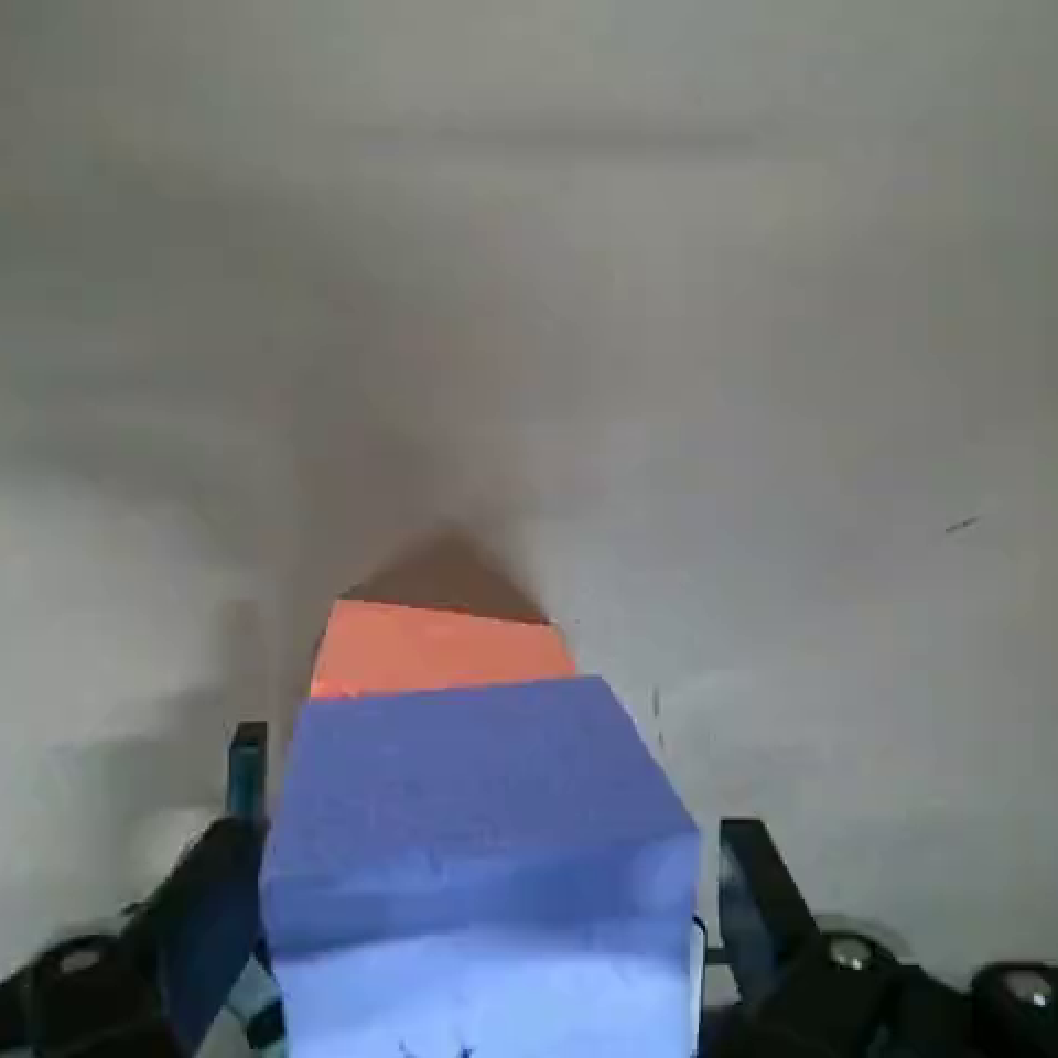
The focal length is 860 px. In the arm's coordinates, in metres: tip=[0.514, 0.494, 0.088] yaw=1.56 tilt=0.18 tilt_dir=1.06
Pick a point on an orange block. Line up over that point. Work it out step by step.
Orange block: pixel (437, 649)
Going straight down, the gripper lands at: (496, 831)
Gap right in the picture ~ -0.008 m
Gap up in the picture ~ 0.018 m
Picture right, in the arm's axes = (cos(yaw), sin(yaw)) = (cos(1.56), sin(1.56)) = (0.011, 1.000)
Picture up, in the arm's axes = (-sin(yaw), cos(yaw)) = (-1.000, 0.011)
Move = gap right * picture right + gap up * picture up = -0.008 * (0.011, 1.000) + 0.018 * (-1.000, 0.011) = (-0.018, -0.008) m
New position = tip + move = (0.514, 0.494) + (-0.018, -0.008) = (0.496, 0.486) m
Distance to move = sqrt((-0.018)**2 + (-0.008)**2) = 0.01970 m
Already lined up (within 0.02 m)? 0.01970 < 0.02, so yes
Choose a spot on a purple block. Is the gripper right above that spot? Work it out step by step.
Purple block: pixel (472, 827)
Going straight down, the gripper lands at: (496, 831)
Gap right in the picture ~ -0.006 m
Gap up in the picture ~ 0.021 m
Picture right, in the arm's axes = (cos(yaw), sin(yaw)) = (cos(1.56), sin(1.56)) = (0.011, 1.000)
Picture up, in the arm's axes = (-sin(yaw), cos(yaw)) = (-1.000, 0.011)
Move = gap right * picture right + gap up * picture up = -0.006 * (0.011, 1.000) + 0.021 * (-1.000, 0.011) = (-0.021, -0.006) m
New position = tip + move = (0.514, 0.494) + (-0.021, -0.006) = (0.493, 0.488) m
Distance to move = sqrt((-0.021)**2 + (-0.006)**2) = 0.022 m
Lined up (within 0.02 m)? 0.022 >= 0.02, so no
